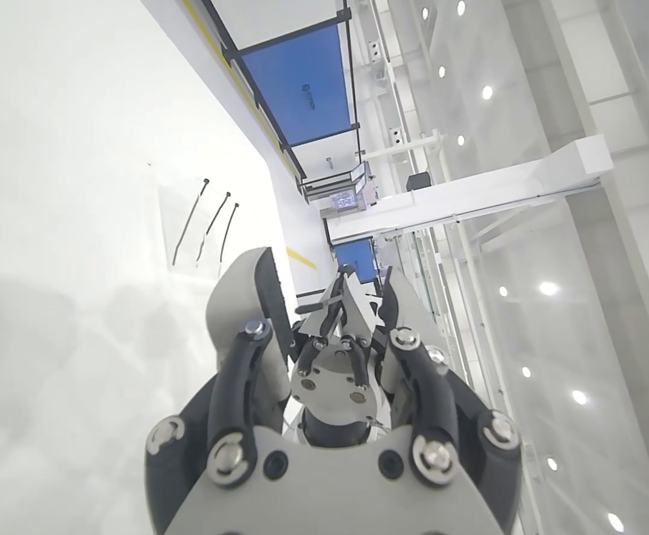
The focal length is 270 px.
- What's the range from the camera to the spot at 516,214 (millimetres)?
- ~3274 mm
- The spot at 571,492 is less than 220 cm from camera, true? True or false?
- False
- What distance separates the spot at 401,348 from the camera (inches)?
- ~3.3 in
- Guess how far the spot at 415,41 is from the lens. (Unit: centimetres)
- ~403.7 cm
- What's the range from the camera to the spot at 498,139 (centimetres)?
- ~317.8 cm
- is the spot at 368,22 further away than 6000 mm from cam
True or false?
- False
